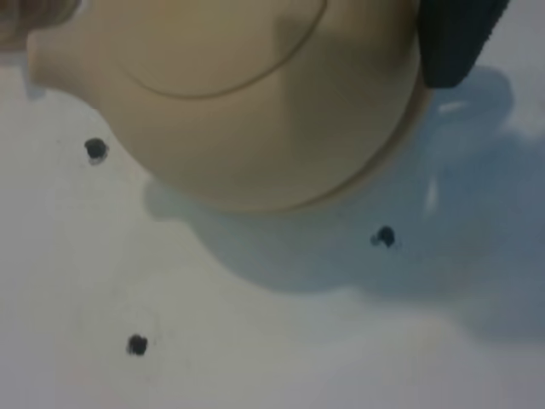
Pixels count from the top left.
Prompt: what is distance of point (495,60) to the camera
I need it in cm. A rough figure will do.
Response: Estimated at 19 centimeters.

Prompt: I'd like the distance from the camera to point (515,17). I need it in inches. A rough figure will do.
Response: It's 7 inches away.

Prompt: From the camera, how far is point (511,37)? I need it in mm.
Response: Looks like 186 millimeters.

